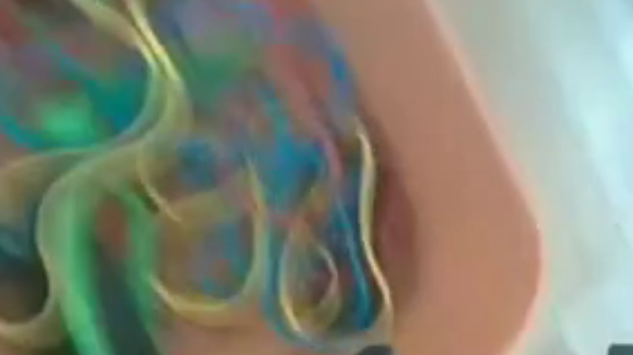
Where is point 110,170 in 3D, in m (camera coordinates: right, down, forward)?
(-0.057, -0.001, 0.216)

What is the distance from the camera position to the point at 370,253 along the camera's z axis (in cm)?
22.6

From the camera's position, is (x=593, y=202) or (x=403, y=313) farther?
(x=593, y=202)

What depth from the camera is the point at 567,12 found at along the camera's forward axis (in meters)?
0.284

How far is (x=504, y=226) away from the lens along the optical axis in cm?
19.6

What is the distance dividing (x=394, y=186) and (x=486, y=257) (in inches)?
1.64

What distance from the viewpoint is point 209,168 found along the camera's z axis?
0.219 meters

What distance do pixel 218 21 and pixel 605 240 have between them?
0.582ft

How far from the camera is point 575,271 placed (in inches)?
11.26

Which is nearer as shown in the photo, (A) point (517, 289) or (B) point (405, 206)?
(A) point (517, 289)

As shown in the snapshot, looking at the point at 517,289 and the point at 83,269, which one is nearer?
the point at 517,289

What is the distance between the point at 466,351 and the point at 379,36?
0.091 meters

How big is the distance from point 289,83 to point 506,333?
3.79 inches

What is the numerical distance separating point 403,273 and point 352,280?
1.7 cm

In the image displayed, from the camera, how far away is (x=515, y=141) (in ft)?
0.913

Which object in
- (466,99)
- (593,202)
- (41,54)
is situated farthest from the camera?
(593,202)

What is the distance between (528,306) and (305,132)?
0.273ft

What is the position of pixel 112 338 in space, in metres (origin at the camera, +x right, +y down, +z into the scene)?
(-0.060, 0.049, 0.224)

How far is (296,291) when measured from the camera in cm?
22.6

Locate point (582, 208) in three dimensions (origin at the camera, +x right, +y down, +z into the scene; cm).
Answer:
(10.9, 1.2, 28.7)

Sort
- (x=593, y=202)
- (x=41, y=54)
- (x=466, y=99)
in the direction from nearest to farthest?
(x=466, y=99)
(x=41, y=54)
(x=593, y=202)

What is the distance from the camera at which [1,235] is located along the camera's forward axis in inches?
8.56

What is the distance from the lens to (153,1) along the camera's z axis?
216 mm
